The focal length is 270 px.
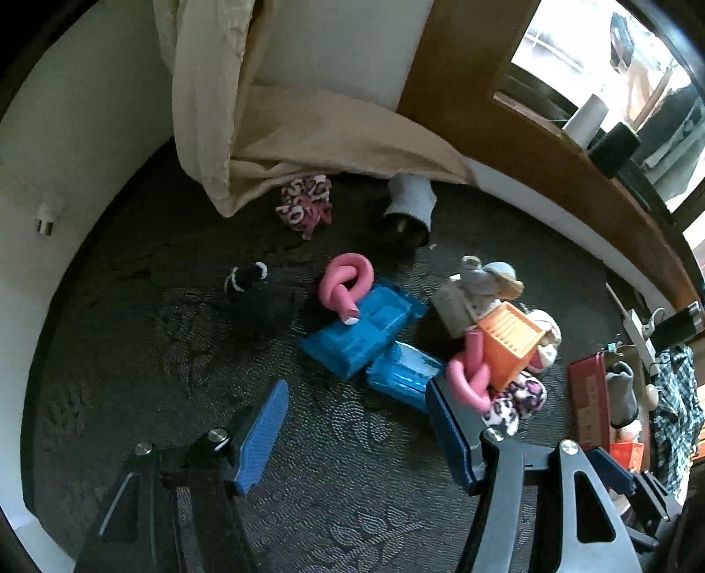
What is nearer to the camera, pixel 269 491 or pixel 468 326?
pixel 269 491

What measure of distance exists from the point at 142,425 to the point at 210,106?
0.279 meters

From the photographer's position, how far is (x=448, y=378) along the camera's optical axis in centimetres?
20.3

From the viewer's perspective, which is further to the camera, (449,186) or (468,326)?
(449,186)

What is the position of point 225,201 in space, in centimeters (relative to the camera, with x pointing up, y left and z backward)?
(11.7, 14.1, -25.2)

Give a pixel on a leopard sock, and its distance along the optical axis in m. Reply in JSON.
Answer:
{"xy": [306, 204], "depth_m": 0.259}

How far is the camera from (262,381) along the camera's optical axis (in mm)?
214

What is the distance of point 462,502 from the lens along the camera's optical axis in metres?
0.195

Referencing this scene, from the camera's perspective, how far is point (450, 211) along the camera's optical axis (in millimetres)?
343

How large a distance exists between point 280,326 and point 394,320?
0.333 feet

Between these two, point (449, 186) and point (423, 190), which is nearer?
point (423, 190)

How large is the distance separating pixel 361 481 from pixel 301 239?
24.3 centimetres

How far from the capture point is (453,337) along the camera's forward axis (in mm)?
262

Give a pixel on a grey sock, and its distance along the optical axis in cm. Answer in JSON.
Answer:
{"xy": [409, 206], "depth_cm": 26.0}

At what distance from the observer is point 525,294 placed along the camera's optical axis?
12.23 inches

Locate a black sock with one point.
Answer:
(253, 287)

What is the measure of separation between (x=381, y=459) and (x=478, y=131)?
42.4 centimetres

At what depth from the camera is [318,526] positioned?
0.170 meters

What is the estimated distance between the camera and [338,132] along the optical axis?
11.03 inches

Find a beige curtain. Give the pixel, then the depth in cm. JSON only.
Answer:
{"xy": [273, 146], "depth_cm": 26.4}

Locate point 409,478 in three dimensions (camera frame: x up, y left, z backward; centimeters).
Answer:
(-14.6, -4.7, -20.0)
